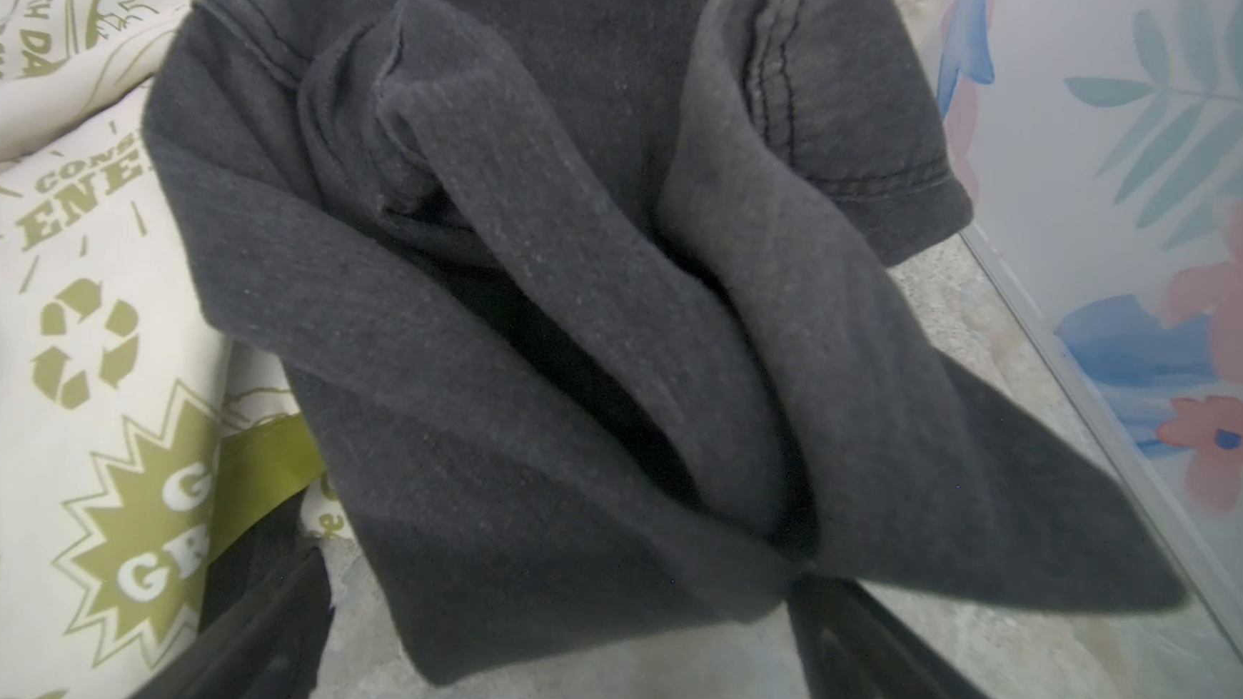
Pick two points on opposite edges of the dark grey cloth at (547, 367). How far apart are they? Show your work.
Real span ≈ 14.1 cm
Edges: (331, 474), (948, 169)
Span in pixels = √((948 − 331)² + (474 − 169)²) = 688 px
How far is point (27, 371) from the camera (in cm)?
11.9
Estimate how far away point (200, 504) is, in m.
0.120
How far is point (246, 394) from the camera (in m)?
0.137
